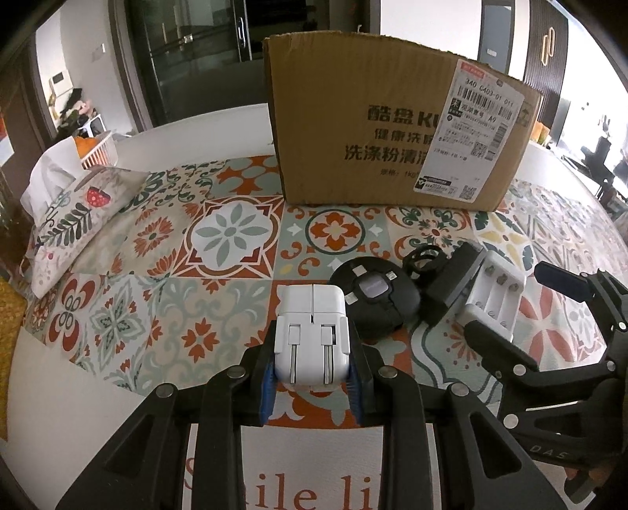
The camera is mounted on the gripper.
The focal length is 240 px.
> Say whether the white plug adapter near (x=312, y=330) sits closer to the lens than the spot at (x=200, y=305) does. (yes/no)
Yes.
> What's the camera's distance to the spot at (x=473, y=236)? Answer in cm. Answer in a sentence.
The spot at (x=473, y=236) sits about 19.7 cm away.
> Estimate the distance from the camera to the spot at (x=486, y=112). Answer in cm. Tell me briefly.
Approximately 12.5 cm.
